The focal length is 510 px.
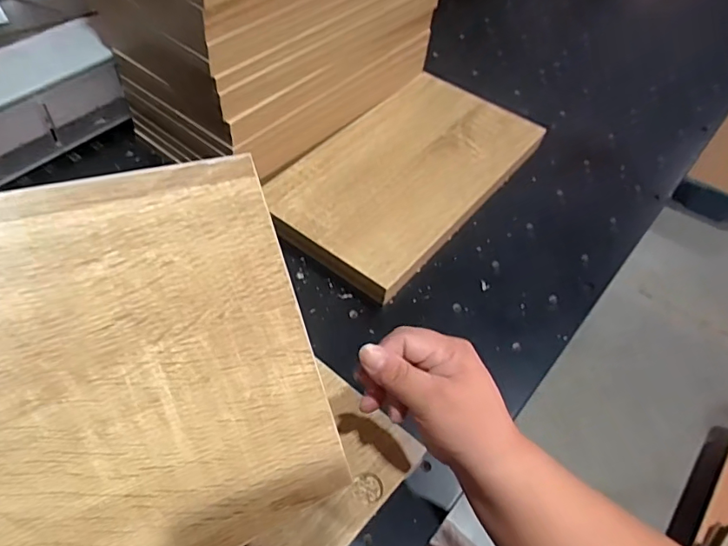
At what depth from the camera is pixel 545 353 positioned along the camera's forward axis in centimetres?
53.2

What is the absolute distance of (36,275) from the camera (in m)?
0.216

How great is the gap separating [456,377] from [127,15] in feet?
1.599

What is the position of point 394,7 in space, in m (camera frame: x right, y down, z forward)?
(0.034, -0.319, 0.659)

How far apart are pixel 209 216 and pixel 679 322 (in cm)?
180.9

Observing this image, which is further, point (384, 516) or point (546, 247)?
point (546, 247)

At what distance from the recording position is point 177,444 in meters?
0.237

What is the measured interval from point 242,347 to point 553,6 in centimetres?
101.0

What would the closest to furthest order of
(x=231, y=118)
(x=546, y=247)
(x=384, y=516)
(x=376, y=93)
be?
(x=384, y=516), (x=231, y=118), (x=546, y=247), (x=376, y=93)

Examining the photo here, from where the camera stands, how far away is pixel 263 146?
0.574m

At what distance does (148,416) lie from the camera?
233mm

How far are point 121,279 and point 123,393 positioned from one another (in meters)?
0.055

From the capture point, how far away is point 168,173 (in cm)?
25.8

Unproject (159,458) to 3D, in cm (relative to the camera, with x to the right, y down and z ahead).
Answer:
(-10.0, 9.0, 23.2)

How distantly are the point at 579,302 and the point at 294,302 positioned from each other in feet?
1.322

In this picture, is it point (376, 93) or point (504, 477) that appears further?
point (376, 93)

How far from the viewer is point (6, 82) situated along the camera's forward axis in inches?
21.45

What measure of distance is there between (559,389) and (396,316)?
4.026 feet

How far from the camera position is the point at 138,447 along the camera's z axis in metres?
0.228

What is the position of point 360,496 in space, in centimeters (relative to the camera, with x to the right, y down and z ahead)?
(-0.4, 18.6, 40.7)

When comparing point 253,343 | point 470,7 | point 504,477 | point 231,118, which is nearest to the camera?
point 253,343

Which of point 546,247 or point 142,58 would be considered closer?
point 142,58

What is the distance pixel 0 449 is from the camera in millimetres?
198
